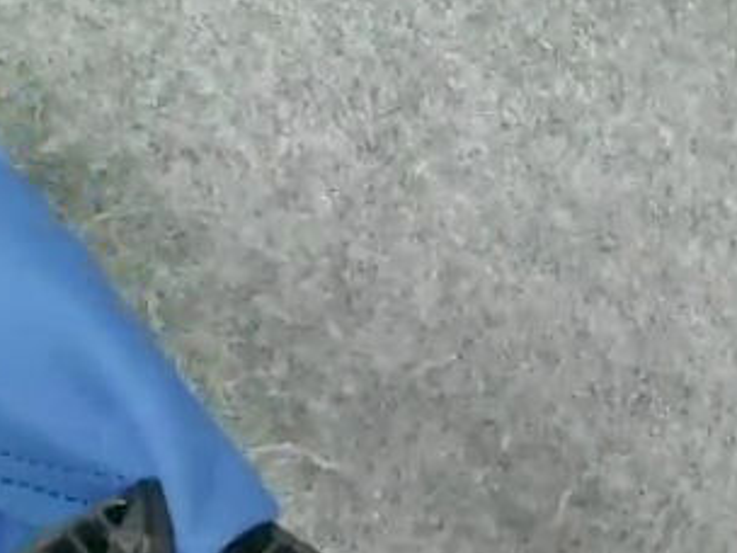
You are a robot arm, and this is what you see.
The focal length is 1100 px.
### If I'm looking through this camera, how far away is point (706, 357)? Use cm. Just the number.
35

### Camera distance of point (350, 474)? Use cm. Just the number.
30

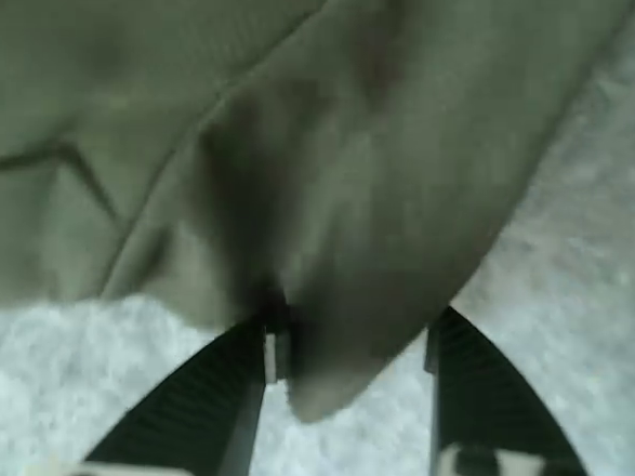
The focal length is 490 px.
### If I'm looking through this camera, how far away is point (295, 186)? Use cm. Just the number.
12

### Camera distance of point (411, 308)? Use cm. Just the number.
12

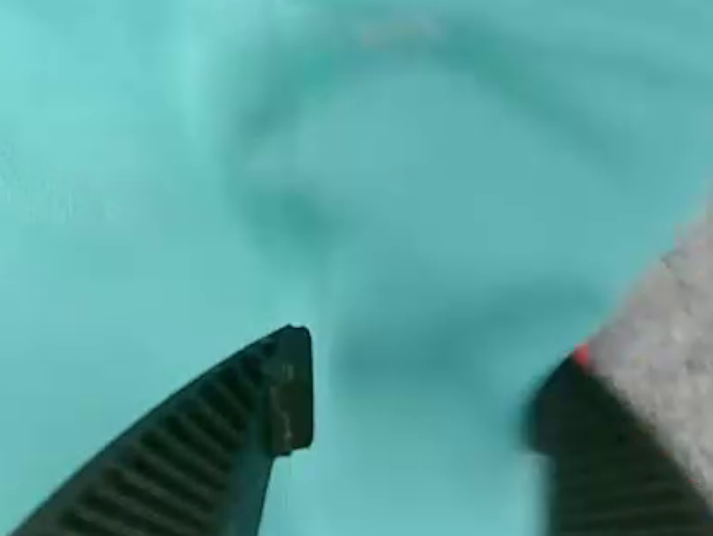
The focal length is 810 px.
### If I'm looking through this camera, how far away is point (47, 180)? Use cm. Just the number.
17

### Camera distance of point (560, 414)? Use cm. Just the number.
11

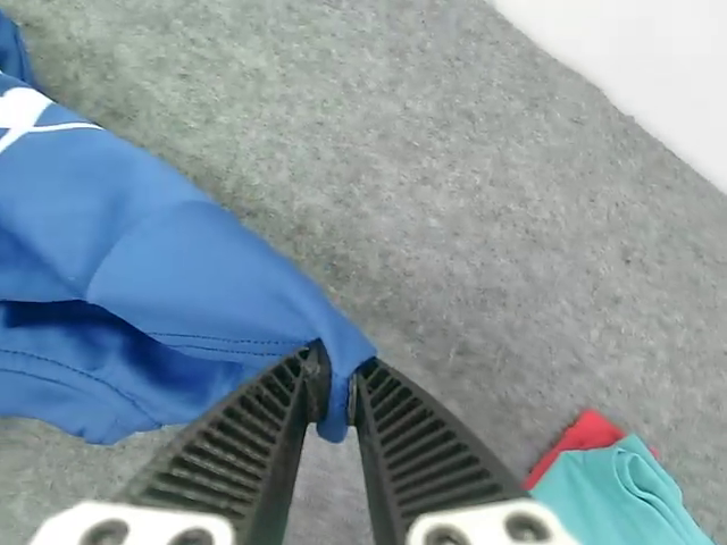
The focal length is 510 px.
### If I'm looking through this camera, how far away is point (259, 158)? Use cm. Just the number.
31

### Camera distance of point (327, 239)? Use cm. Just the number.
31

